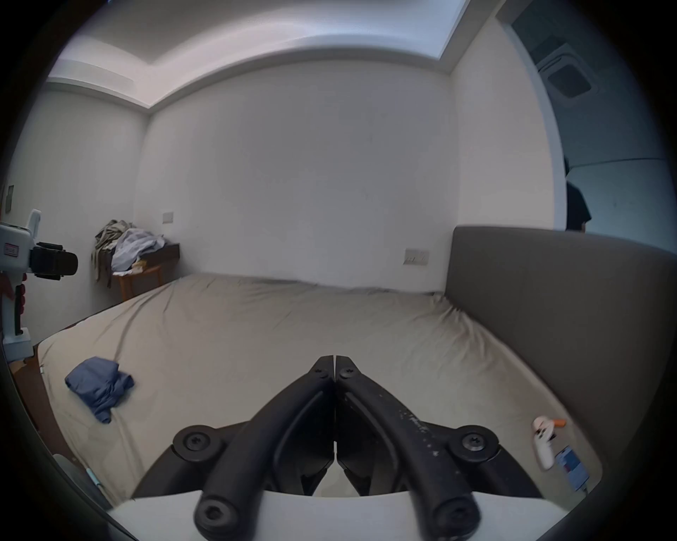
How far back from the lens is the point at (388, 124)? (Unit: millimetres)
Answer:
1144 mm.
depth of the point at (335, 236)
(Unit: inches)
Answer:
52.9 in.
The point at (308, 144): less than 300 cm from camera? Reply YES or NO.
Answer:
YES.
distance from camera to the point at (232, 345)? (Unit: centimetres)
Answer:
61.2 cm.
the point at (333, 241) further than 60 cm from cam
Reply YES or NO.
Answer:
YES.
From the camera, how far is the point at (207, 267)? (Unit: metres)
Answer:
1.472 m.
